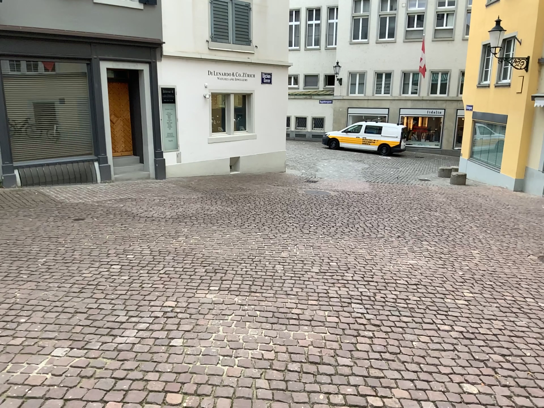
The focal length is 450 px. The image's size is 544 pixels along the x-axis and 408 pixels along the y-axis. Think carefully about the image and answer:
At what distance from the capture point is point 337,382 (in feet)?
9.18

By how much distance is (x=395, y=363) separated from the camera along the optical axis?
3.10 m

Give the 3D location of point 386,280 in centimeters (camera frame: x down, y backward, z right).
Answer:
(84, -497, 131)

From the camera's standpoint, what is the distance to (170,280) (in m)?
4.64

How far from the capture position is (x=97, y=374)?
273 cm

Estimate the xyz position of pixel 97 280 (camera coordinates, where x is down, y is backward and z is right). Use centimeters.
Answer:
(77, -458, -172)

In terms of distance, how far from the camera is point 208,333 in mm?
3348

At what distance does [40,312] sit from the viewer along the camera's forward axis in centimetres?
363

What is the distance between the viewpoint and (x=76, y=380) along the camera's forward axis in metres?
2.65

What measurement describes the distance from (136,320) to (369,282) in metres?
2.51

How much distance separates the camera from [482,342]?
353cm

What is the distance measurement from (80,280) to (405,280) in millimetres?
3436

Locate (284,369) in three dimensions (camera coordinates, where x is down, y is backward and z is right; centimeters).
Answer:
(106, -290, 11)

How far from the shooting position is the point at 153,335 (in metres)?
3.27

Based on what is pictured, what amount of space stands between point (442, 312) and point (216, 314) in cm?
204

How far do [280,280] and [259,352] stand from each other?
5.71ft

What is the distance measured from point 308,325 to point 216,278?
1467 millimetres
